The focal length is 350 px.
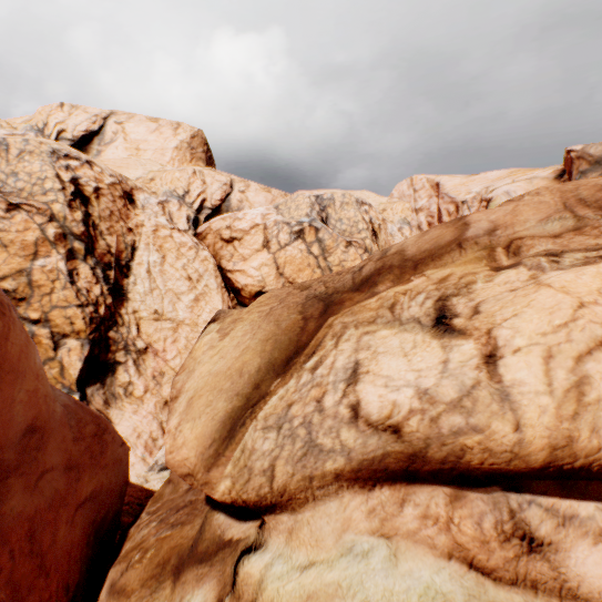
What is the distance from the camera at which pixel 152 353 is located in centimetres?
2698

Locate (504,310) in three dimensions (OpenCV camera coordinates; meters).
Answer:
(2.40, 0.11, 4.28)

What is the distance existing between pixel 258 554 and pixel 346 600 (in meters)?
1.57

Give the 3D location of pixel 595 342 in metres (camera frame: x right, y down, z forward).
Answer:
(2.76, 0.38, 3.44)

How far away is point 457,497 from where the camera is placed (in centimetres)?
437

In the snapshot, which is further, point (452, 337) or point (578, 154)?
point (578, 154)

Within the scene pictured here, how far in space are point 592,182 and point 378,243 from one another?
33.9 meters

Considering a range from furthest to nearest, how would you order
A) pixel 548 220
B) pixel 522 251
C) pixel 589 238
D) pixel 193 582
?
pixel 548 220 → pixel 522 251 → pixel 589 238 → pixel 193 582

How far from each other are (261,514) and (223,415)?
1873mm

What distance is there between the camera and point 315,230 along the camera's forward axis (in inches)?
1429

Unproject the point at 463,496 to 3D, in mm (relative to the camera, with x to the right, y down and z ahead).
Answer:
(1914, 2294, 4330)

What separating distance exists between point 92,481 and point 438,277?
28.6ft

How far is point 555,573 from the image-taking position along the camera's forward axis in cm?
386

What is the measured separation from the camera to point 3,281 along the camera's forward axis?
821 inches

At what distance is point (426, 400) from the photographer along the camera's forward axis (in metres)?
4.08

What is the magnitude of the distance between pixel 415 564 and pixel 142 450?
22695 millimetres

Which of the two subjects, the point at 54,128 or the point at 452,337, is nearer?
the point at 452,337

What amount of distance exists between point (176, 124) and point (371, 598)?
7236cm

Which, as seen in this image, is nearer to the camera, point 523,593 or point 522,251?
point 523,593

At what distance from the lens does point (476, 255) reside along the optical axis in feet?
24.4

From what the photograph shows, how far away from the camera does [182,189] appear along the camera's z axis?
35.5 metres

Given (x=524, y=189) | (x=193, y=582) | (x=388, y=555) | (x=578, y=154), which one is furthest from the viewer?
(x=524, y=189)

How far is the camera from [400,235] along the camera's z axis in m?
49.4
